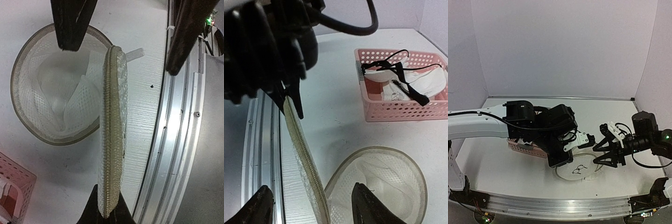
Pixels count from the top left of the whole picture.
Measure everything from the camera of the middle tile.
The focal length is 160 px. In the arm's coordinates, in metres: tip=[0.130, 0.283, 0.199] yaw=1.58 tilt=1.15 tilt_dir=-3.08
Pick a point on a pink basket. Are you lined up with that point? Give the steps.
Pink basket: at (409, 109)
Spot straight below the gripper: (314, 194)
Gap right in the picture ≈ 0.198 m
Gap up in the picture ≈ 0.180 m
Picture right, in the arm's axes = (cos(yaw), sin(yaw)) = (cos(1.58), sin(1.58)) = (-0.009, 1.000)
Picture up, in the arm's axes = (-sin(yaw), cos(yaw)) = (-1.000, -0.009)
Move = gap right · picture right + gap up · picture up = 0.198 · (-0.009, 1.000) + 0.180 · (-1.000, -0.009) = (-0.182, 0.196) m
New position = tip + move = (0.130, 0.283) + (-0.182, 0.196) = (-0.052, 0.479) m
Length of the move = √((-0.182)² + 0.196²) = 0.267 m
Lined up (within 0.02 m)? 0.267 ≥ 0.02, so no
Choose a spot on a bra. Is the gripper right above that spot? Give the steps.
Bra: at (409, 77)
Spot straight below the gripper: (314, 194)
Gap right in the picture ≈ 0.255 m
Gap up in the picture ≈ 0.299 m
Picture right, in the arm's axes = (cos(yaw), sin(yaw)) = (cos(1.58), sin(1.58)) = (-0.009, 1.000)
Picture up, in the arm's axes = (-sin(yaw), cos(yaw)) = (-1.000, -0.009)
Move = gap right · picture right + gap up · picture up = 0.255 · (-0.009, 1.000) + 0.299 · (-1.000, -0.009) = (-0.301, 0.252) m
New position = tip + move = (0.130, 0.283) + (-0.301, 0.252) = (-0.171, 0.535) m
Length of the move = √((-0.301)² + 0.252²) = 0.393 m
Lined up (within 0.02 m)? 0.393 ≥ 0.02, so no
